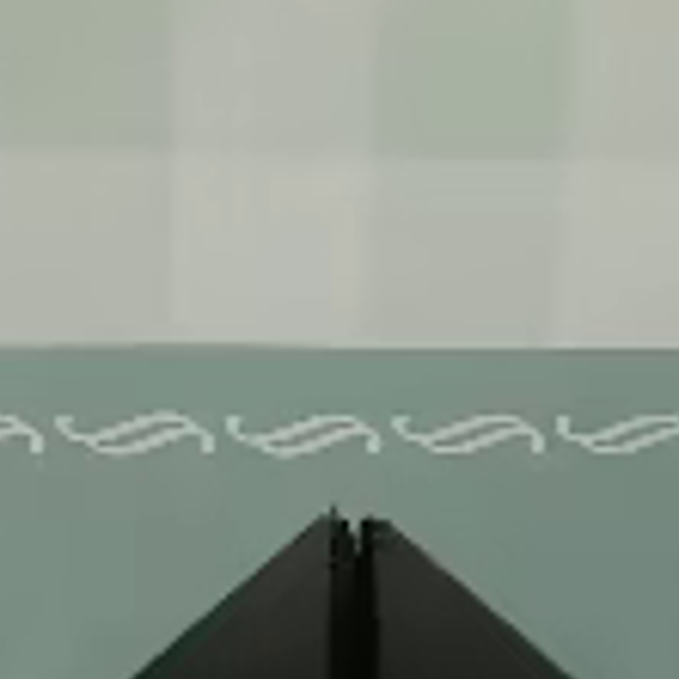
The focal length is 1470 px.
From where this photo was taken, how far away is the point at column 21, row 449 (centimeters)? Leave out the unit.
30.7
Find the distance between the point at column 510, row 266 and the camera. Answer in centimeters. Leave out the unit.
30.5
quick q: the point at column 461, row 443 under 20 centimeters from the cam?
No
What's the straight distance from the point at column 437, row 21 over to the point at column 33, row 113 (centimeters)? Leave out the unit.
8.2
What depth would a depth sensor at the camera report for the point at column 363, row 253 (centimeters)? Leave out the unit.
30.2
